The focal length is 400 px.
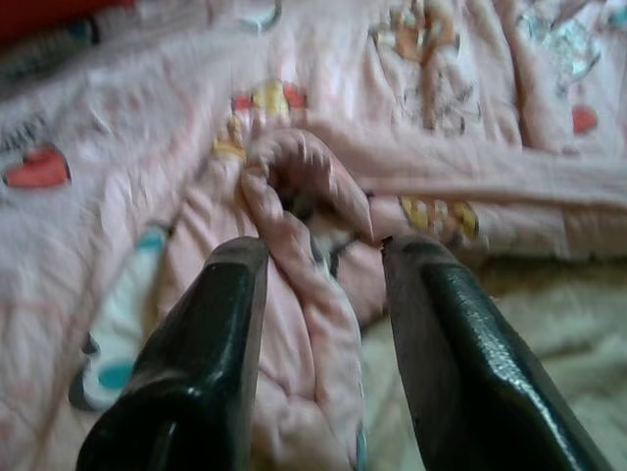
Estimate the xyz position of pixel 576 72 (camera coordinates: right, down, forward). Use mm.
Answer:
(442, -264, 632)

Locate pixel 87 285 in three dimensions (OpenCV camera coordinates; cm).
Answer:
(-20.2, 4.8, 35.5)

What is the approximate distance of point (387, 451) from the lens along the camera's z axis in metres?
0.302

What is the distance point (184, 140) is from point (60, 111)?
0.146 metres

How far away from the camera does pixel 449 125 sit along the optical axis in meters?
0.511

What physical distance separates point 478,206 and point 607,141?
1.023 ft

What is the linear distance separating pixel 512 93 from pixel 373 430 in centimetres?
52.7

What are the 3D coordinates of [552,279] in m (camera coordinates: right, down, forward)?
(0.262, 0.050, 0.413)

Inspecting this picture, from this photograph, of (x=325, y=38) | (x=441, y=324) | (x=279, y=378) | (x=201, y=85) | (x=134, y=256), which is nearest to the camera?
(x=441, y=324)

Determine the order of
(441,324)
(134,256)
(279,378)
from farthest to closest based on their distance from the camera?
(134,256) → (279,378) → (441,324)

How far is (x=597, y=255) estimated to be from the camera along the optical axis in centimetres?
41.9

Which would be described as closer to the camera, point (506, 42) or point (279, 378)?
point (279, 378)

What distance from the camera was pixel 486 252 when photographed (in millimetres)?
388

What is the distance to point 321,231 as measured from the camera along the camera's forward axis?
383mm

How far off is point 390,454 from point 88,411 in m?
0.221

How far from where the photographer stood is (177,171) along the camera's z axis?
450mm

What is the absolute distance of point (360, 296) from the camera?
0.351 metres

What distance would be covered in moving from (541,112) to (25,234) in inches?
25.39

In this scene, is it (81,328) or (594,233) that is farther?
(594,233)

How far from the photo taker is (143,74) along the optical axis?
0.501 metres

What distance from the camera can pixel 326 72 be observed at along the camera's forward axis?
582 millimetres

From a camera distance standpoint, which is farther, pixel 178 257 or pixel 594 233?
pixel 594 233

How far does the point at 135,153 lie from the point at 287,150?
0.218 m
